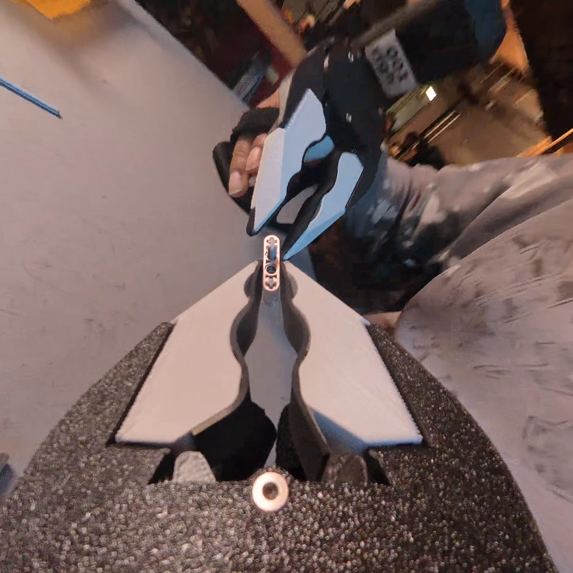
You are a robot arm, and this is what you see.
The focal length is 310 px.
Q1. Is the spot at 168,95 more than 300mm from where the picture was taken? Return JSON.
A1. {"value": true}

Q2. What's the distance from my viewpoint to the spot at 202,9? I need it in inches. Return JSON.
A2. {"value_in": 21.3}

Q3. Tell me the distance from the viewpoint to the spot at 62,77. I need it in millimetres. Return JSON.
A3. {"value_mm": 257}

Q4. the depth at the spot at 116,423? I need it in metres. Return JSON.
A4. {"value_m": 0.065}

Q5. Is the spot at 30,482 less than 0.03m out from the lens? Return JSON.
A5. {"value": false}

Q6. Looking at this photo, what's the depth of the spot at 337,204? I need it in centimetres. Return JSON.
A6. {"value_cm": 21.8}

